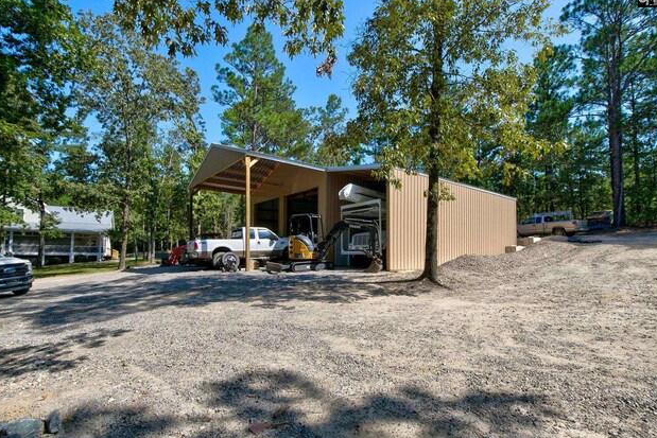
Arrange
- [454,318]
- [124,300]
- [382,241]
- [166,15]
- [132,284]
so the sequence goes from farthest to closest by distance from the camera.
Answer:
1. [382,241]
2. [132,284]
3. [124,300]
4. [454,318]
5. [166,15]

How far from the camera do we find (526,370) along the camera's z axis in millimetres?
3709

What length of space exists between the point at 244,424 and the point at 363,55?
310 inches

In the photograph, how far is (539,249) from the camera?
14.7 m

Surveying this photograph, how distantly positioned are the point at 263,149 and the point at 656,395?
93.6ft

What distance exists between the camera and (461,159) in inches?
325

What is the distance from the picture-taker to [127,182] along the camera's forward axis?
19.6 m

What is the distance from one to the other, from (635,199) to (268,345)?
32642mm

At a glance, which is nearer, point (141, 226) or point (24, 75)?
point (24, 75)

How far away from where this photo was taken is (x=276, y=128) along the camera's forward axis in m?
27.9

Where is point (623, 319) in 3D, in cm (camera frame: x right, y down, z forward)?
(442, 151, 549)

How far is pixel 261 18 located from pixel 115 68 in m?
16.9

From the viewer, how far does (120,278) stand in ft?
44.0

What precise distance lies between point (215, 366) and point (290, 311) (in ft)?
8.92

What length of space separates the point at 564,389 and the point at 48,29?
16207mm

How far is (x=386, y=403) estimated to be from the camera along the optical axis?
311 centimetres

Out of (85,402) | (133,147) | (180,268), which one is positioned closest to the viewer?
(85,402)

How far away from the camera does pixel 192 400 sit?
3.27 m

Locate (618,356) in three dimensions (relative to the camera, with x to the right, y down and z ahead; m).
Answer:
(3.15, 1.50, 3.98)

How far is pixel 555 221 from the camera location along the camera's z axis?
26.4 m

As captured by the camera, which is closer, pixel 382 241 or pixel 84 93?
pixel 382 241

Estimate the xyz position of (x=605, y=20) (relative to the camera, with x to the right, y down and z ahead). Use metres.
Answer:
(17.73, -12.71, 23.34)

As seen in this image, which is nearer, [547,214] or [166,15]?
[166,15]
